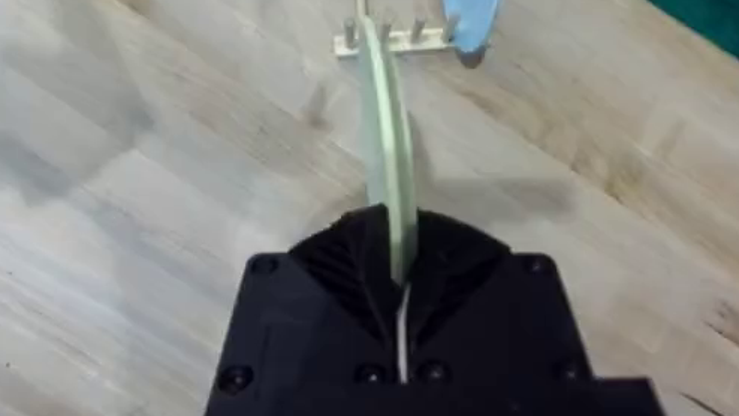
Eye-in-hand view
From the camera, how far is the cream plate near column 391, row 144 in cm? A rough figure will do.
=> 17 cm
How far does the camera sit from pixel column 89, row 123 in cm? A rough figure will do.
=> 44 cm
Depth reading at pixel column 358, row 142 in cm? A rough figure will do.
=> 45 cm
Tell me the distance from the camera to pixel column 543, row 229. Report lengths in cm. A rough figure will do.
=> 45 cm
Not the pixel distance, the real one: how far is pixel column 358, row 142 from the cream plate near column 391, row 144 in cm? A rough figure will do.
=> 27 cm
Depth of pixel column 172, row 307 from the viewer in cm? A rough figure will do.
=> 45 cm
